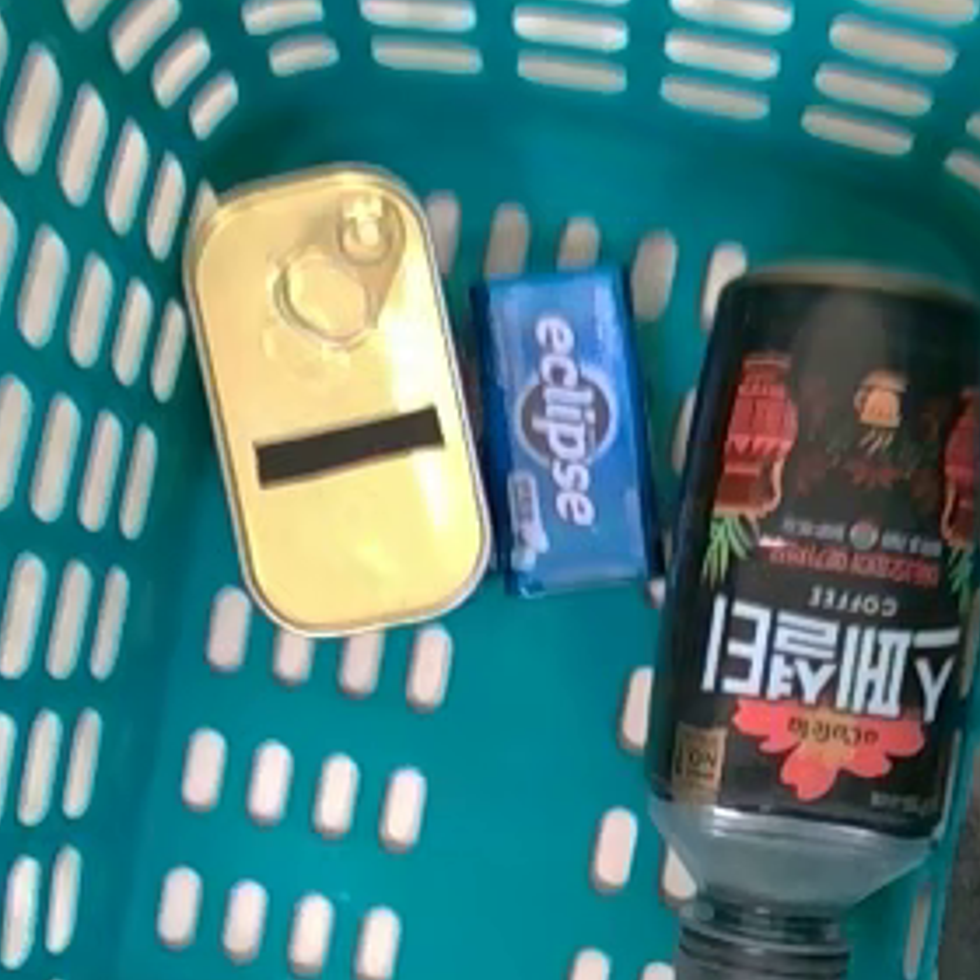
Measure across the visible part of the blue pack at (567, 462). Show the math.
Real size: about 7.6 cm
Opposite edges: (544, 273), (583, 585)
Apparent size = sqrt((583 - 544)^2 + (585 - 273)^2) = 314 px
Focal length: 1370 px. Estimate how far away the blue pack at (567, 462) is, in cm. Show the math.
Depth = focal length * real size / apparent size = 1370 * 7.6 / 314 = 33.2 cm
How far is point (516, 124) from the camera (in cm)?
34.3
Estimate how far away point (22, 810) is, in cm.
30.6
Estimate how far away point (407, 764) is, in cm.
35.6
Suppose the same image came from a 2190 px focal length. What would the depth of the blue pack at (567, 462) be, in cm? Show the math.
Depth = focal length * real size / apparent size = 2190 * 7.6 / 314 = 53.0 cm
